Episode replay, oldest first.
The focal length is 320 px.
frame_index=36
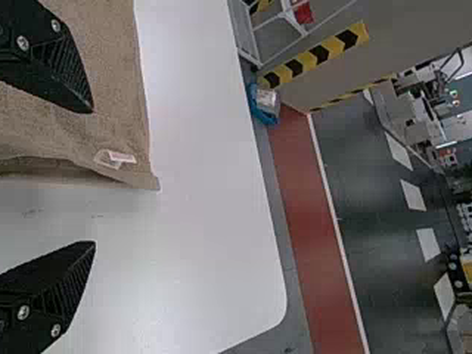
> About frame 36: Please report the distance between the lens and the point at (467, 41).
230.9 centimeters
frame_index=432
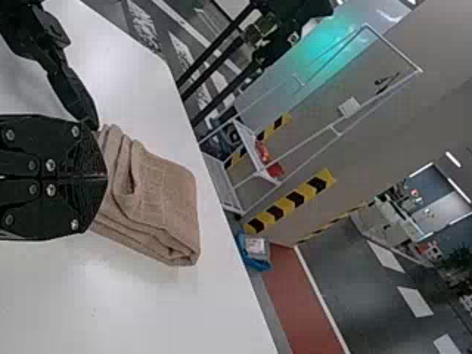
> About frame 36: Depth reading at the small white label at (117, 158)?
28.1 centimeters
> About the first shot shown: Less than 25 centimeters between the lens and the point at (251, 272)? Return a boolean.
false
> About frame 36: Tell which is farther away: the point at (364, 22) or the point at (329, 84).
the point at (329, 84)
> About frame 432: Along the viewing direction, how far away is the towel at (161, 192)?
46.6 centimeters
